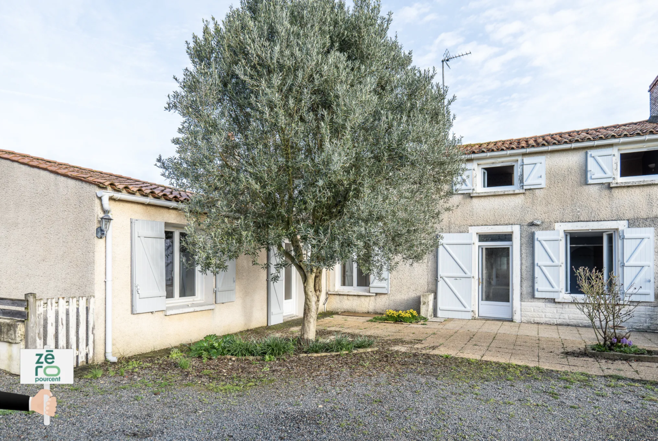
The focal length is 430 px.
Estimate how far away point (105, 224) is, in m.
6.234
